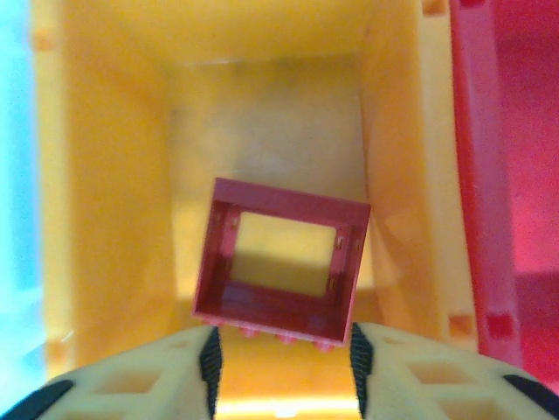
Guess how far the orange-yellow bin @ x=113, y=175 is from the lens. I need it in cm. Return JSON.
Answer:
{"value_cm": 12.2}
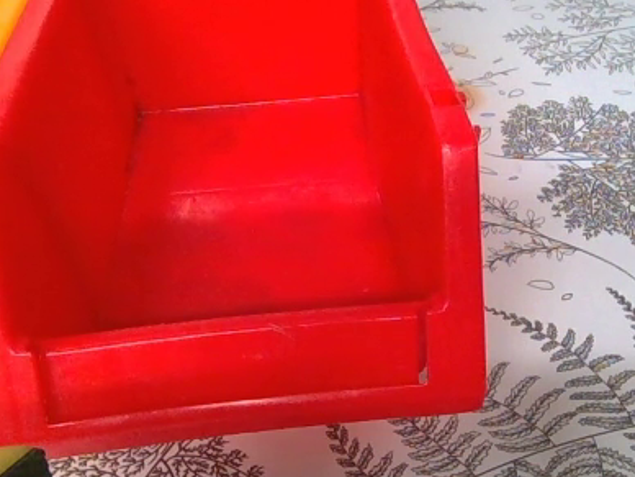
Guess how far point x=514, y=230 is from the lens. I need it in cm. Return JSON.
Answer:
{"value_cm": 23.1}
